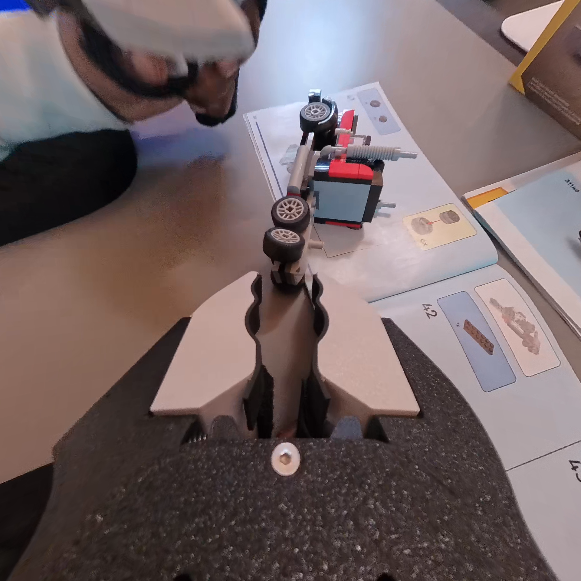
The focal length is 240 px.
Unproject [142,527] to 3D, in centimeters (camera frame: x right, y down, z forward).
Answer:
(-2.5, 4.0, 4.1)

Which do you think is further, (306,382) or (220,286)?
(220,286)

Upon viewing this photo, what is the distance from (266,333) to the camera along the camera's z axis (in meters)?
0.15

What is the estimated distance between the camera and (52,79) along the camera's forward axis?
140 millimetres

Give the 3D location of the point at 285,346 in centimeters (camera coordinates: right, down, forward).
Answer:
(-0.3, 3.3, 14.5)

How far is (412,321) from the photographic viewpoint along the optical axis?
148 mm

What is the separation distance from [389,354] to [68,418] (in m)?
0.17

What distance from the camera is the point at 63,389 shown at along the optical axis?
13.8 cm

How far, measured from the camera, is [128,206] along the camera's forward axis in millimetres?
184

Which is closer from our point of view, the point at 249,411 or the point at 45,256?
the point at 249,411

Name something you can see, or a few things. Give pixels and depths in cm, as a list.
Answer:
- truck (330, 185): 14.2 cm
- box (553, 72): 19.9 cm
- open booklet (408, 267): 16.2 cm

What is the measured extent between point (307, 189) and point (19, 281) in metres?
0.20

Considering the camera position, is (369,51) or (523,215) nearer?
(523,215)

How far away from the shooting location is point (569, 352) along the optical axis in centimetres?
14.1

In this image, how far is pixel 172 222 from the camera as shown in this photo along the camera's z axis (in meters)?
0.18

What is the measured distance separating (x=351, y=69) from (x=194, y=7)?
0.24m

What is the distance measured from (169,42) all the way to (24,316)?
0.586 feet

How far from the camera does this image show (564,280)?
15.6cm
